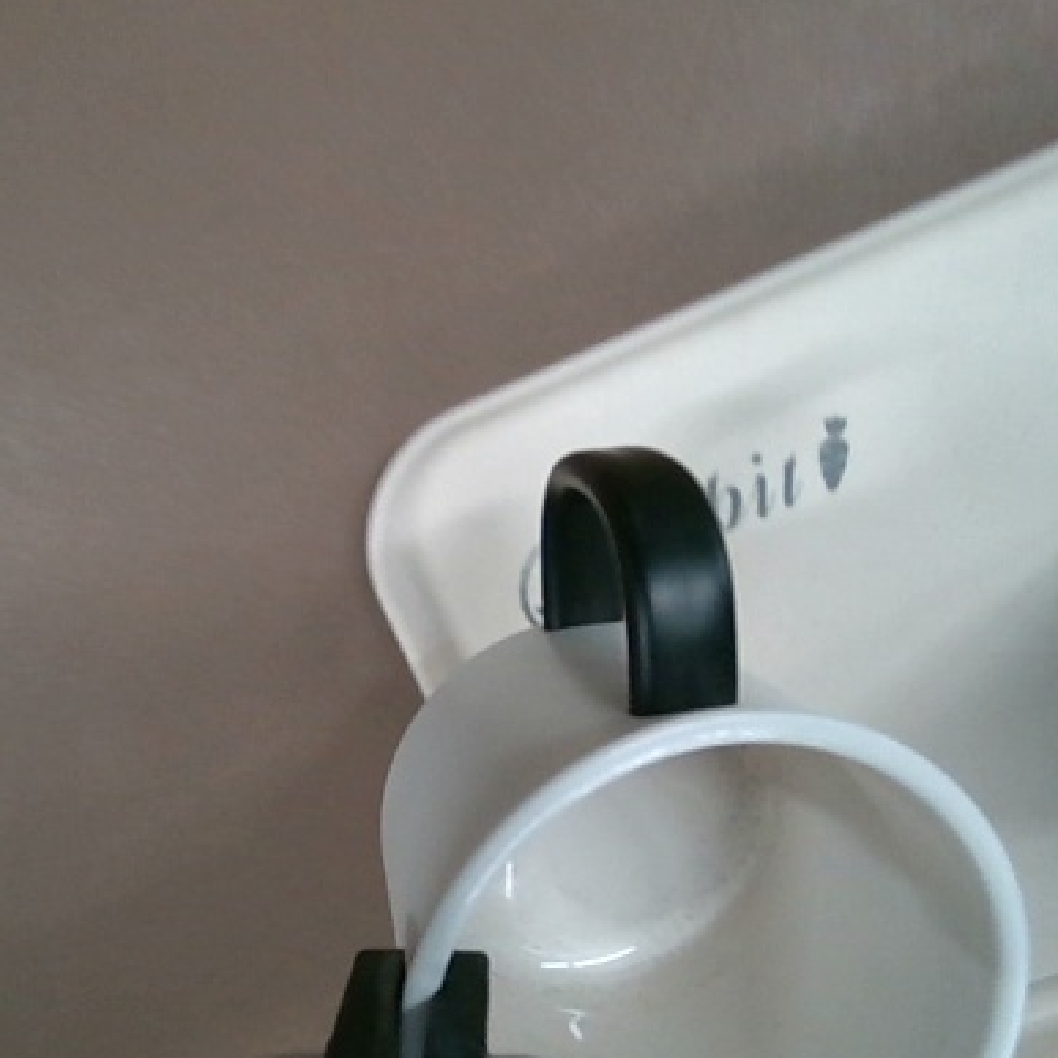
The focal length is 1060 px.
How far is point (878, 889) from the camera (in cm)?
18.5
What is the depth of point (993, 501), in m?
0.251
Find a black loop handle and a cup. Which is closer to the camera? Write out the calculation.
Black loop handle: at (630, 529), depth ≈ 14.4 cm
Cup: at (734, 903), depth ≈ 21.6 cm
Depths: 14.4 < 21.6
Closer to the camera: black loop handle
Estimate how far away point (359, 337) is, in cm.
24.7
